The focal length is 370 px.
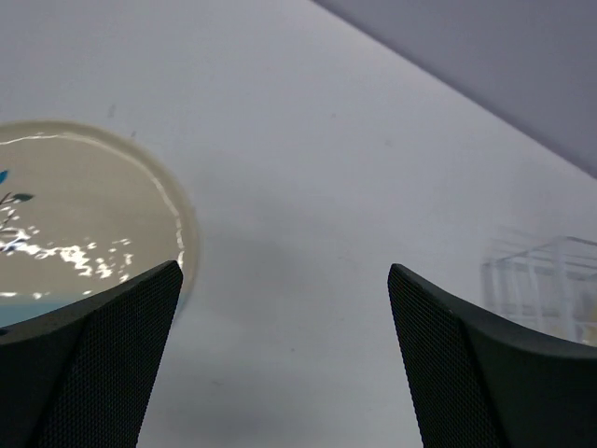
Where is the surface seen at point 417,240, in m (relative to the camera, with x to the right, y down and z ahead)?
(0.149, 0.017, 0.451)

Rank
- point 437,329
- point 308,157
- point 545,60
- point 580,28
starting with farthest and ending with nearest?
point 545,60 > point 580,28 > point 308,157 > point 437,329

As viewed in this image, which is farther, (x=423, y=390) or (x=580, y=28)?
(x=580, y=28)

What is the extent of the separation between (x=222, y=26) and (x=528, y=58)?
400mm

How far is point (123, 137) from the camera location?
32.1cm

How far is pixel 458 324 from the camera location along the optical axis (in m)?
0.085

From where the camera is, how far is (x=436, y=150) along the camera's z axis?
0.500 meters

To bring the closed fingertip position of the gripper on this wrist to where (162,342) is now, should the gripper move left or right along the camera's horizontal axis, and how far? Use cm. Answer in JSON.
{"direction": "left", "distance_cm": 4.3}

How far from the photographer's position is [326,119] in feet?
1.402

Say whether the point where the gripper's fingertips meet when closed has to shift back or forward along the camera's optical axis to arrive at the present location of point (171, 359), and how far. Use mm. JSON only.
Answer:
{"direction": "forward", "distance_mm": 153}

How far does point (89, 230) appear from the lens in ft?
0.964

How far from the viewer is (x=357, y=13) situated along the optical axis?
46.7 cm

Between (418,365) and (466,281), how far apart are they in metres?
0.406

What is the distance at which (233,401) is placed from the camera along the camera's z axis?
1.043 ft

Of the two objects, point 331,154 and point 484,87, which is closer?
point 331,154

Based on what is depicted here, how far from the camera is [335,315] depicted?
0.379 m

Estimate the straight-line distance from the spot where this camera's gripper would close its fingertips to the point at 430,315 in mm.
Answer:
64

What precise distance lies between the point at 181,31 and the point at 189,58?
0.031 metres

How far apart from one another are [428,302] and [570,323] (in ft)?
1.965

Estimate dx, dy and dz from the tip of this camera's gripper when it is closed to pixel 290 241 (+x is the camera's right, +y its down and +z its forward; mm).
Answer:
(-1, -2, 224)

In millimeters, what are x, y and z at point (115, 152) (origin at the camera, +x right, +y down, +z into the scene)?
(-158, -64, 315)

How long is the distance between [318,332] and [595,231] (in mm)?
591

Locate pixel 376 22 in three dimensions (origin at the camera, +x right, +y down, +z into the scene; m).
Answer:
(0.104, -0.267, 0.476)

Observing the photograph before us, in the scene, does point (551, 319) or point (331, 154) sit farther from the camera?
point (551, 319)

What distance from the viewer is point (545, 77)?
0.506 meters

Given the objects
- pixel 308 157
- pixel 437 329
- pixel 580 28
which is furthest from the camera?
pixel 580 28

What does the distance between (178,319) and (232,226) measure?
0.319ft
